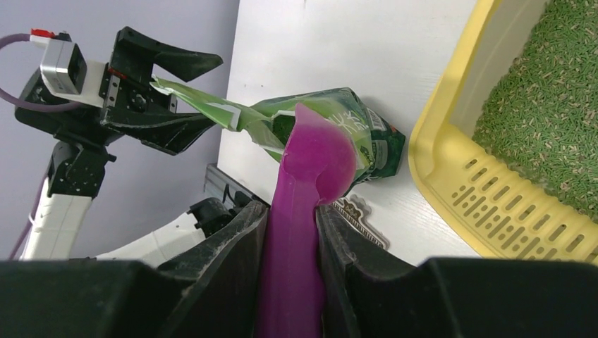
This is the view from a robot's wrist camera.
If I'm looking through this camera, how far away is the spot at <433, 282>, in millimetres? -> The spot at <433, 282> lies at roughly 32 millimetres from the camera.
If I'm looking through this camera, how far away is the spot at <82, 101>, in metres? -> From the lens, the spot at <82, 101> is about 0.343 metres away.
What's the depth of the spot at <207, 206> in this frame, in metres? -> The spot at <207, 206> sits 0.641 metres from the camera.
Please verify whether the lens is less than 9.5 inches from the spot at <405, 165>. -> No
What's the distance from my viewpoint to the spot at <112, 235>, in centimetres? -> The range from the camera to the spot at <112, 235> is 80.8 centimetres.
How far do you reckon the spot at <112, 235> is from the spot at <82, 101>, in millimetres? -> The spot at <82, 101> lies at a distance from the spot at <112, 235> of about 588 millimetres.
